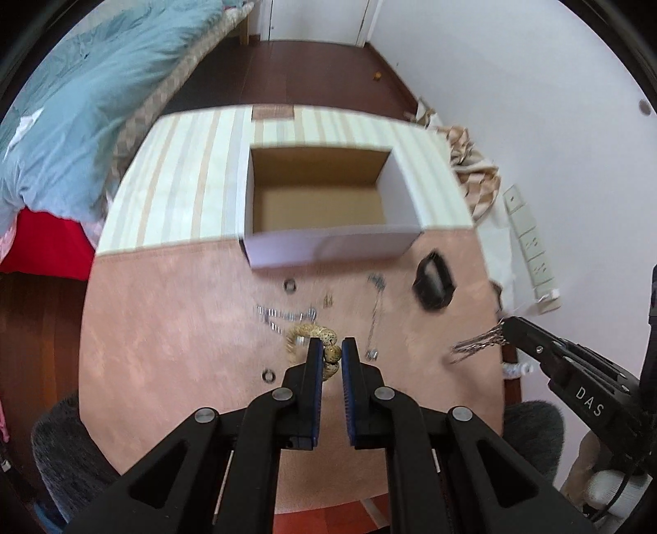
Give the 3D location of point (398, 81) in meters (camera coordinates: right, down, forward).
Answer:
(0.459, -1.320, 1.260)

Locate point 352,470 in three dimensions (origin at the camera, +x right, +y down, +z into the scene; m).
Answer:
(0.024, 0.204, 0.212)

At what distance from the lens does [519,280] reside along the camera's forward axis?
0.691 meters

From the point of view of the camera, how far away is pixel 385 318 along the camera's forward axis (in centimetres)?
27.6

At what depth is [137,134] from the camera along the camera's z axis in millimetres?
356

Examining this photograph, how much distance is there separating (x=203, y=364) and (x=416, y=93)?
5.318 ft

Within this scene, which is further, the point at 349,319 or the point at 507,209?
the point at 507,209

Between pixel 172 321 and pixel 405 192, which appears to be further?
pixel 405 192

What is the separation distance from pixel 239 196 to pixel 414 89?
1.465 metres

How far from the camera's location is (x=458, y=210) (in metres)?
0.358

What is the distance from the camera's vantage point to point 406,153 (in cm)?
38.2

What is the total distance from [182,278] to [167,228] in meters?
0.075

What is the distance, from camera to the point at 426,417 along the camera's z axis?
6.8 cm

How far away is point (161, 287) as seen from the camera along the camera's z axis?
242 mm

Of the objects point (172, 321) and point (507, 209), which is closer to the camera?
point (172, 321)

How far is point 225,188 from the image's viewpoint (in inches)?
11.73

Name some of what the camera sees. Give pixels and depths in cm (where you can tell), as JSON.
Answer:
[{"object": "silver link necklace", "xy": [283, 316]}, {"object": "thin silver chain", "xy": [376, 316]}, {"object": "small charm", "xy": [327, 302], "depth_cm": 27.1}, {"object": "power strip", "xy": [534, 247], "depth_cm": 61.5}, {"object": "bed", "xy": [82, 103]}, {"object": "open white box", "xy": [325, 218], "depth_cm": 30.4}]

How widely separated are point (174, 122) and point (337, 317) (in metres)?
0.442
